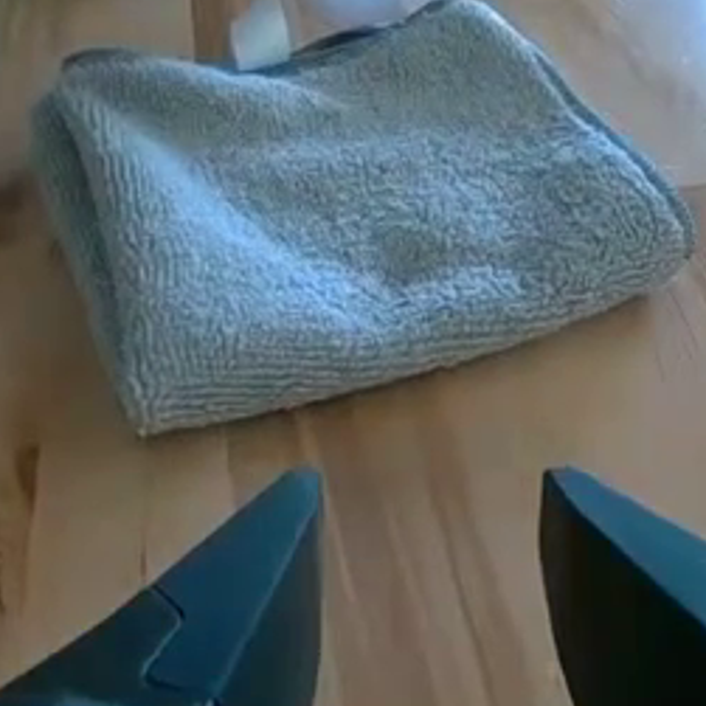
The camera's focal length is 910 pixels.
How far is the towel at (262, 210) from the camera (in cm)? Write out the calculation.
Real size ≈ 16.3 cm
Edge pixels: (68, 259), (603, 125)
Size in pixels = √((603 − 68)² + (259 − 125)²) = 552 px
Distance = focal length × real size ÷ size in pixels = 910 × 16.3 ÷ 552 = 26.9 cm
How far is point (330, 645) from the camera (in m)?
0.179
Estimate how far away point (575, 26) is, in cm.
36.4
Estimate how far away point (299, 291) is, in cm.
23.0
